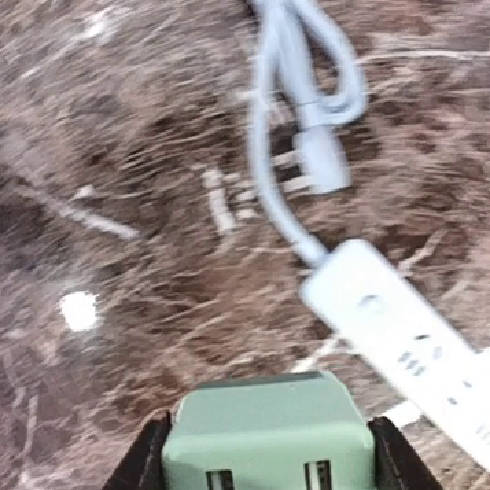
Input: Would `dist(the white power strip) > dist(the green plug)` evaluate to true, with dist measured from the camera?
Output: yes
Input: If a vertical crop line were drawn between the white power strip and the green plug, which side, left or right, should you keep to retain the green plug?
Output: left
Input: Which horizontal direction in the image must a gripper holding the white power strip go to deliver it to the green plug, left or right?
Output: left
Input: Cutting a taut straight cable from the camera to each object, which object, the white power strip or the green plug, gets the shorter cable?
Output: the green plug
